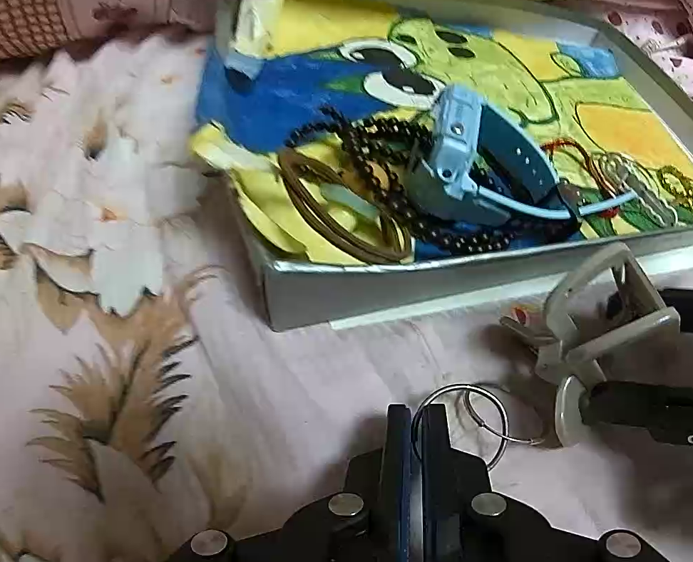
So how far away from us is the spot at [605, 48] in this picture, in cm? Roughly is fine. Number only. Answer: 32
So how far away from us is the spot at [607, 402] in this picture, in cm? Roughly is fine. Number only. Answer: 11
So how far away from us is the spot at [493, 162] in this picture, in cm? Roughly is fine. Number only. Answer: 18
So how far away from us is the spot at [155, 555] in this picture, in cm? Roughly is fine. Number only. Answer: 9
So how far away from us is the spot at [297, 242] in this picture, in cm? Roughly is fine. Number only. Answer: 12
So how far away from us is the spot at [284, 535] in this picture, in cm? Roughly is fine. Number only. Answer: 7
